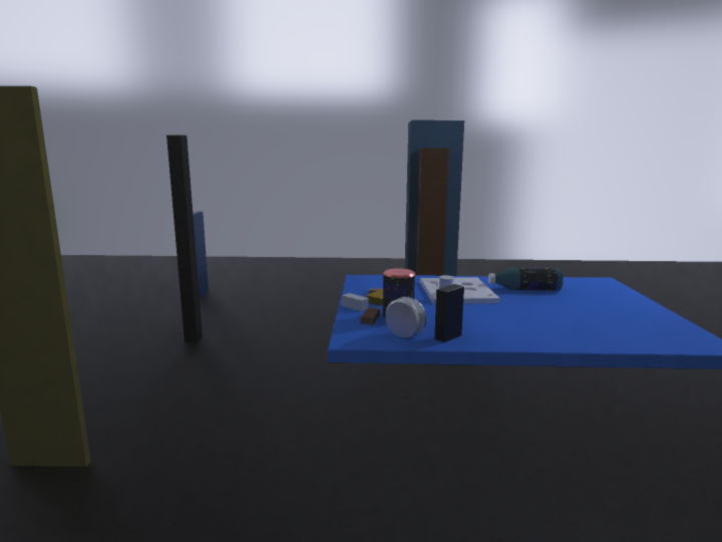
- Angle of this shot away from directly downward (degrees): 76
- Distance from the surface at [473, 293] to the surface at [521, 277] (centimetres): 15.9
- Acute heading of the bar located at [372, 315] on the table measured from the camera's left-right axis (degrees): 75
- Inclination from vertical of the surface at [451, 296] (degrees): 1
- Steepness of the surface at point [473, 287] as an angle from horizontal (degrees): 5
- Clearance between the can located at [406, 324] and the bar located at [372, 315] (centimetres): 5.7
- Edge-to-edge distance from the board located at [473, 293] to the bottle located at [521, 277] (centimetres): 1.1
